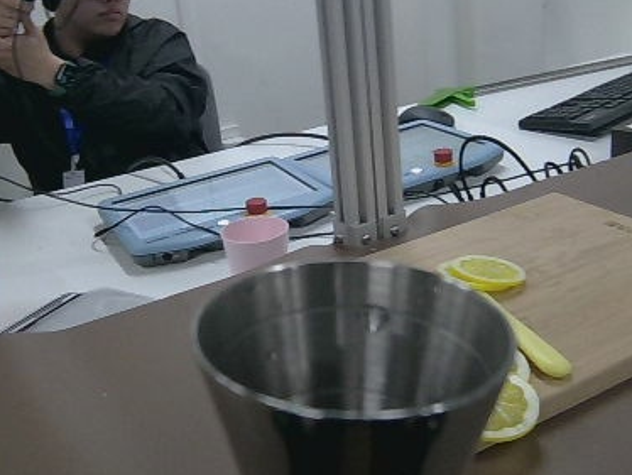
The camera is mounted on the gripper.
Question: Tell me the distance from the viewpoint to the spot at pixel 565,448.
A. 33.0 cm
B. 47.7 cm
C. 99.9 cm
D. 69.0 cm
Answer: B

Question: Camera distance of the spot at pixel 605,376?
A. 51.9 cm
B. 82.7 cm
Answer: A

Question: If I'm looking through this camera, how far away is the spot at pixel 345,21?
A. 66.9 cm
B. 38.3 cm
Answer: A

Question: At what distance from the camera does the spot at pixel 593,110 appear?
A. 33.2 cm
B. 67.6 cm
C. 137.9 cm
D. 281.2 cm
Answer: C

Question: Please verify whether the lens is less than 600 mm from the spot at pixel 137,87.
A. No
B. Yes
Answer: A

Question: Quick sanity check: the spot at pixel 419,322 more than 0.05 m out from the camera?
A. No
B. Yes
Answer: B

